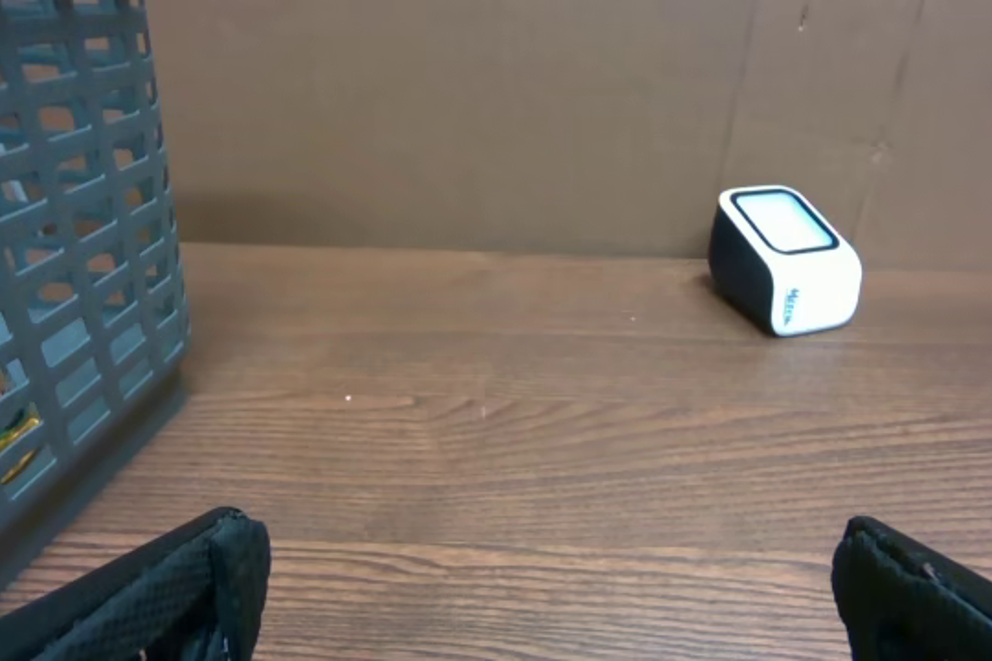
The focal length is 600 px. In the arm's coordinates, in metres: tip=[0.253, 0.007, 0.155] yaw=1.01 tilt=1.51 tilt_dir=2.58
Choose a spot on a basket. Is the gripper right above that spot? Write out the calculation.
Basket: pixel (72, 309)
Spot straight below the gripper: below the image
Gap right in the image ≈ -0.214 m
Gap up in the image ≈ 0.172 m
Image right, in the arm's axes = (cos(yaw), sin(yaw)) = (cos(1.01), sin(1.01)) = (0.532, 0.847)
Image up, in the arm's axes = (-sin(yaw), cos(yaw)) = (-0.847, 0.532)
Move = gap right × image right + gap up × image up = -0.214 × (0.532, 0.847) + 0.172 × (-0.847, 0.532) = (-0.260, -0.090) m
New position = tip + move = (0.253, 0.007) + (-0.260, -0.090) = (-0.007, -0.083) m
Distance to move = √((-0.260)² + (-0.090)²) = 0.275 m
Lined up (within 0.02 m)? 0.275 ≥ 0.02, so no
